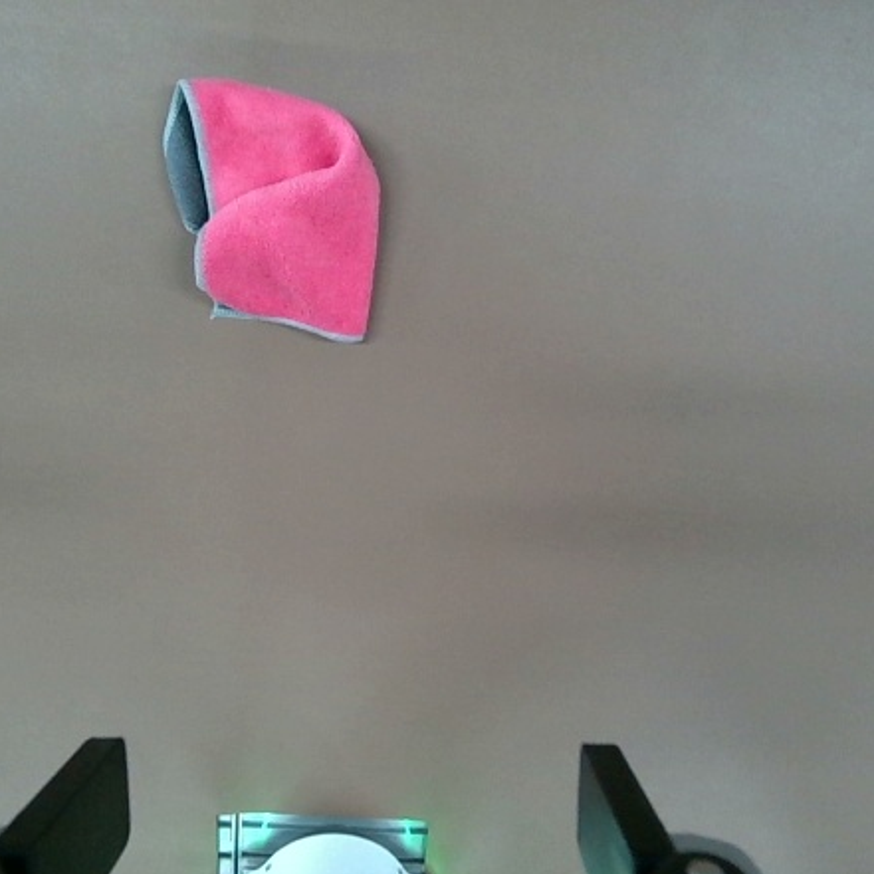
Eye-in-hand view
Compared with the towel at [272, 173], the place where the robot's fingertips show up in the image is lower.
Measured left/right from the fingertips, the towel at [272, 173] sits 3.0 inches left.
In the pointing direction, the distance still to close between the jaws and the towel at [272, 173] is 14.3 inches.
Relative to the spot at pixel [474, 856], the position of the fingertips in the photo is higher.
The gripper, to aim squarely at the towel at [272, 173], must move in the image up.
